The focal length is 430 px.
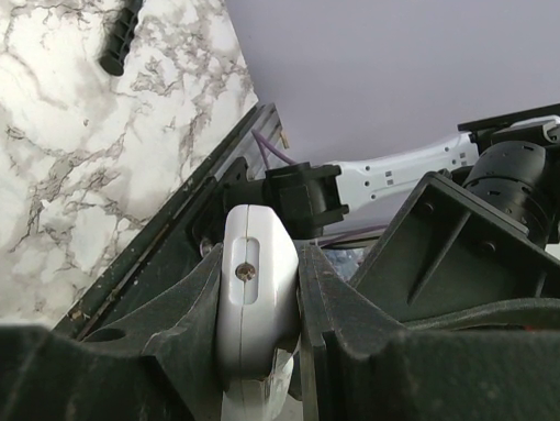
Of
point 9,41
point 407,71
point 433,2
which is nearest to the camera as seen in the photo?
point 9,41

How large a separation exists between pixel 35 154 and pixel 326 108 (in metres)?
0.546

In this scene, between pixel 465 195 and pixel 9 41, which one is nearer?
pixel 465 195

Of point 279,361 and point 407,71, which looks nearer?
point 279,361

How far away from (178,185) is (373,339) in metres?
0.421

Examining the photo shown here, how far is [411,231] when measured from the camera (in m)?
0.179

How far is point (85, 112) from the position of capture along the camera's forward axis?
0.355m

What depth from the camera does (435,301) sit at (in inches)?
6.48

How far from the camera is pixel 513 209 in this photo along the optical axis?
219mm

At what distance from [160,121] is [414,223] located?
0.345m

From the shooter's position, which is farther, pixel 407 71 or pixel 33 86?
pixel 407 71

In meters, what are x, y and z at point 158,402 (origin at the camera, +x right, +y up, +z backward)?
(-0.017, -0.027, -0.061)

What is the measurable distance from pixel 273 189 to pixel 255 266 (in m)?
0.392

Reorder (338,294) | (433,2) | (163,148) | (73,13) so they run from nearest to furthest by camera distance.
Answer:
(338,294), (73,13), (163,148), (433,2)

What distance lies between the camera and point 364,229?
0.860m

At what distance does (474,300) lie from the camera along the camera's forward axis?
0.544 feet

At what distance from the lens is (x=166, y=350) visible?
63mm

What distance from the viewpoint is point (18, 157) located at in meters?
0.291

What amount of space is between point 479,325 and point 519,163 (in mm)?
129

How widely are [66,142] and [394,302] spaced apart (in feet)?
0.926

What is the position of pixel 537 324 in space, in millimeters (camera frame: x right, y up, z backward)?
(99, -44, -163)

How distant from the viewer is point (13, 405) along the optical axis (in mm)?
34

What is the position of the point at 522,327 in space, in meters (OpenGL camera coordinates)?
(0.092, -0.044, -0.162)
